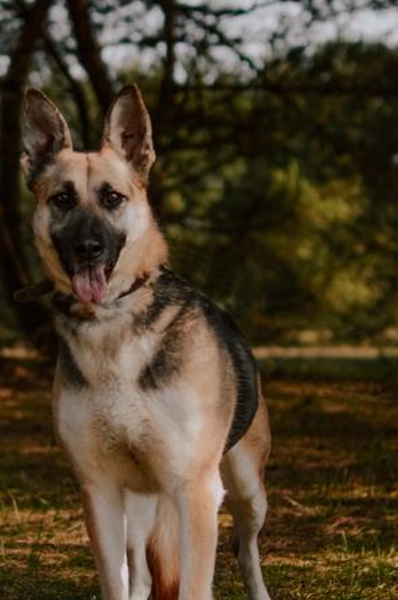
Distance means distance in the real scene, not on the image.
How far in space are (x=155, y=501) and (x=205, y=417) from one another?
60cm

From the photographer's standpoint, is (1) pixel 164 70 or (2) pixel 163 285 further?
(1) pixel 164 70

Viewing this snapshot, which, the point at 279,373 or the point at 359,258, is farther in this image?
the point at 359,258

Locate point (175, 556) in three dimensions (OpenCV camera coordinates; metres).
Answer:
(-0.08, 0.89, 4.40)

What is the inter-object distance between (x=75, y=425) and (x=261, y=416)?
1.25 metres

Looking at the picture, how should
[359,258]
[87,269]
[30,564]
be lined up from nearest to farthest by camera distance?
1. [87,269]
2. [30,564]
3. [359,258]

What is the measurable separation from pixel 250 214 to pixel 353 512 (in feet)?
28.6

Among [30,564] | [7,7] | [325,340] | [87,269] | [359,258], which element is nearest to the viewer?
[87,269]

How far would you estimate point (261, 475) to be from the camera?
200 inches

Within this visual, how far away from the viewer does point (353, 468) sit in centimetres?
849

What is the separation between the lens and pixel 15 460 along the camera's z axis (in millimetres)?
9007

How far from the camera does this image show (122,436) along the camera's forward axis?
4065mm

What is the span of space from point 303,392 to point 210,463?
29.9ft

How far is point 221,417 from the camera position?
4307 millimetres

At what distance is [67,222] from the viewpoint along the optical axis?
4262 millimetres

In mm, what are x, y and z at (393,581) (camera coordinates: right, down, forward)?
(798, 1161, 5295)

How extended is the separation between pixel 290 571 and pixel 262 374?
9.22 m

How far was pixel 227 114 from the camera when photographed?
46.7ft

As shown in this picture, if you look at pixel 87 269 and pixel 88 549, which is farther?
pixel 88 549

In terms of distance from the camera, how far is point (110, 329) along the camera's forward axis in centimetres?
414

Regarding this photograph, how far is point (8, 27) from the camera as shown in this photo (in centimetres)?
1310

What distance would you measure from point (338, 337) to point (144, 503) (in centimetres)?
2018

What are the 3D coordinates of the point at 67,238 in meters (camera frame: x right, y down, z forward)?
(-0.44, -0.20, 4.20)
